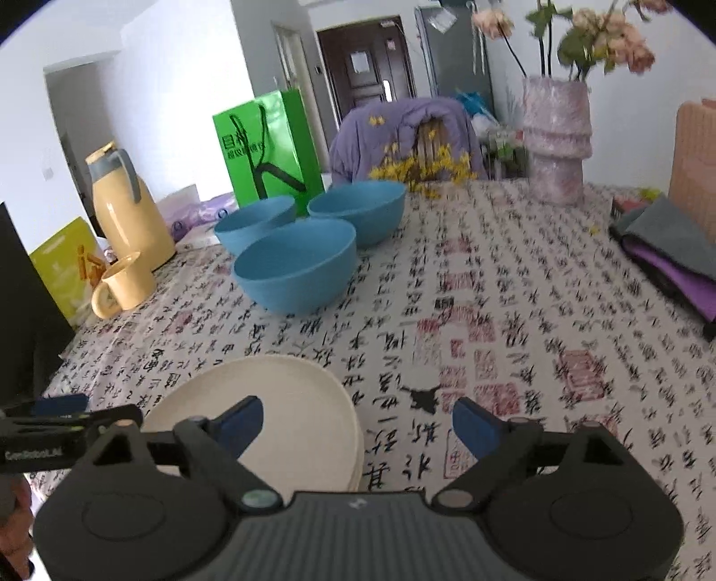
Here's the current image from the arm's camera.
(1) Compared with the spot at x=491, y=92, is the spot at x=498, y=243 farther from the camera? Answer yes or no.
Solution: no
(2) the camera and the spot at x=343, y=439 more than 11 cm apart? Answer yes or no.
Solution: yes
(3) Between the spot at x=632, y=368 and the spot at x=500, y=222, how much farther out is the latter? No need to be exact.
Solution: 26 cm, approximately.
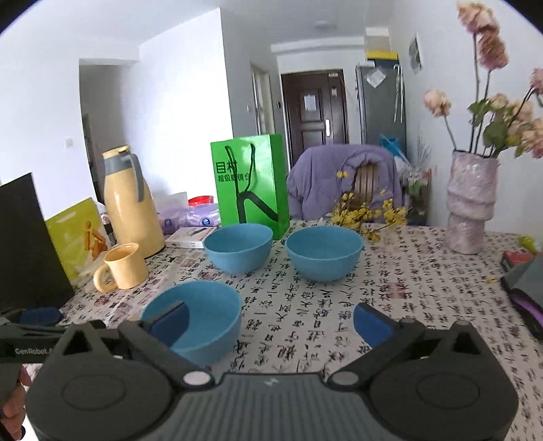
(4) Compared with the spot at x=343, y=73, is the spot at x=419, y=343 farther from the camera? Answer yes or no.
Solution: no
(5) the camera and the spot at x=390, y=93 more than 90 cm apart? Answer yes or no.
Solution: yes
